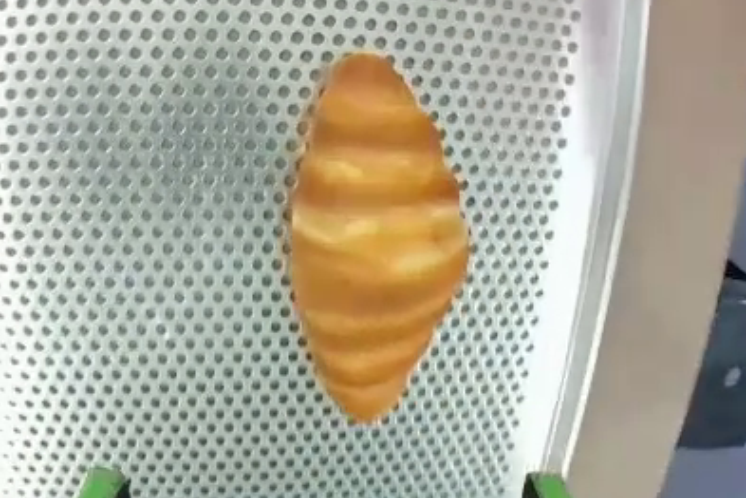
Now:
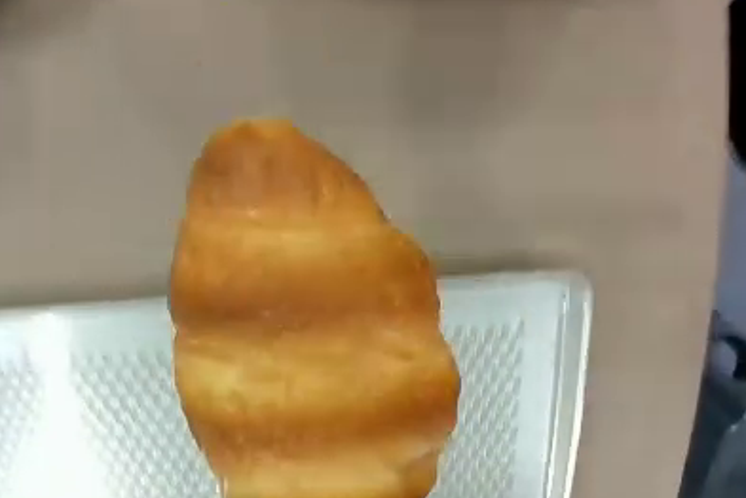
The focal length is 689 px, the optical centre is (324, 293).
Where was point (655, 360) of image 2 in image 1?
[713, 68]
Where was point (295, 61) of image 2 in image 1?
out of view
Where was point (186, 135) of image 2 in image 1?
out of view
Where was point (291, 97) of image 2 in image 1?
out of view
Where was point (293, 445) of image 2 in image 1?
moved
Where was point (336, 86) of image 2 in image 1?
out of view
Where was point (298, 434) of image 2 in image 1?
moved
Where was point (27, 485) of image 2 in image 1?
out of view
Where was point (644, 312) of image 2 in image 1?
[702, 9]
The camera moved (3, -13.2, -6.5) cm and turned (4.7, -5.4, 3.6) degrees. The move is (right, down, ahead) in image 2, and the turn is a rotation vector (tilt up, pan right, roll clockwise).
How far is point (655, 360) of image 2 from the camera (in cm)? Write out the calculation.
Same point in image 1: (713, 68)
Lens distortion: too large to triangulate
Depth ≈ 33.7 cm
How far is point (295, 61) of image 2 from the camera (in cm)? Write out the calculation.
Same point in image 1: out of view, so can't triangulate
Depth ≈ 27.9 cm
